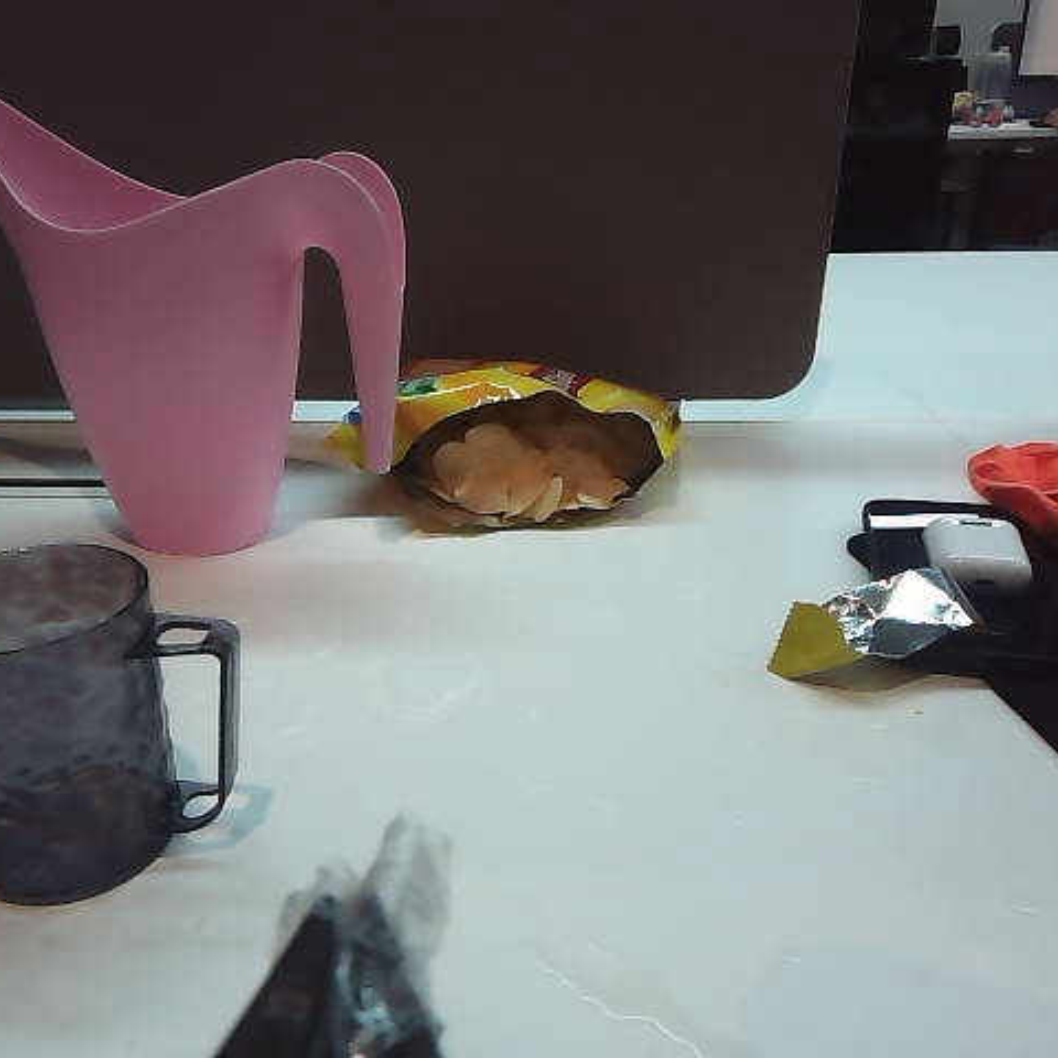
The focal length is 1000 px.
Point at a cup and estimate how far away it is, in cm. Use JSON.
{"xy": [29, 649], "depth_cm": 29.4}
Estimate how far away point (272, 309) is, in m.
0.51
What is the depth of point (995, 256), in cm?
135.1
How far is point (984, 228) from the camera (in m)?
3.46
